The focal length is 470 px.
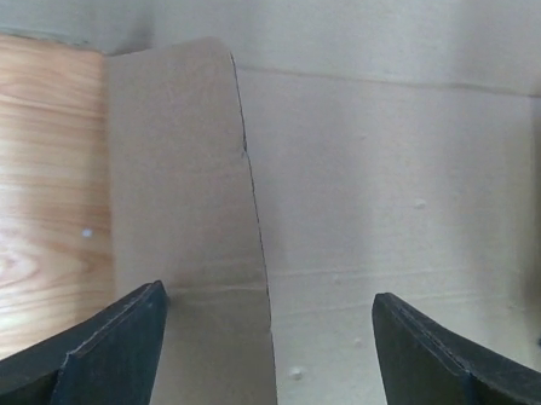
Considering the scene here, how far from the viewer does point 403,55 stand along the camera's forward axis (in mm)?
224

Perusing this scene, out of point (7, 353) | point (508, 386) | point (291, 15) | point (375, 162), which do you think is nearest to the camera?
point (508, 386)

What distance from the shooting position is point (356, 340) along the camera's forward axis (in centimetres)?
20.3

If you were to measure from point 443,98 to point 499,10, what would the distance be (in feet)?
0.18

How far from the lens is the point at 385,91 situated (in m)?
0.22

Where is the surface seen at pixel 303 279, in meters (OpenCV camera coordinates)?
(0.014, 0.033, 0.199)

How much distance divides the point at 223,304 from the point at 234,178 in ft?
0.15

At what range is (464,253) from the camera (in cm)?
24.9

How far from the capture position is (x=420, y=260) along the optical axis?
232mm

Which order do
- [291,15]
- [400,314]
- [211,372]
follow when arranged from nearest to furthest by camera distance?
1. [400,314]
2. [211,372]
3. [291,15]

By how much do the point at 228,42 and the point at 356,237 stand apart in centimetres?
10.0

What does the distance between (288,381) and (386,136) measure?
0.12 metres

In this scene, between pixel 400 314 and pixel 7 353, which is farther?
pixel 7 353

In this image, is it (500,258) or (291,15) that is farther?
(500,258)

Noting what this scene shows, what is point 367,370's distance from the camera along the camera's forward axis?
0.20 meters

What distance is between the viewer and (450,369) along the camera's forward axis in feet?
0.27

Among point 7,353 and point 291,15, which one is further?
point 291,15

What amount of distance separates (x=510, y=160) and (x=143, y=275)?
0.20m

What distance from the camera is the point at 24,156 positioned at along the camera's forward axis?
6.67 inches

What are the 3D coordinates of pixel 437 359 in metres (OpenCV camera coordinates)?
(0.032, 0.030, 0.089)

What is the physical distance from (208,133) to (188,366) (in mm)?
83

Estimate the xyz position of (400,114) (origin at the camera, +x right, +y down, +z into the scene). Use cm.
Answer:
(6.1, -4.2, 22.8)

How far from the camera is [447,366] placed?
0.09 metres
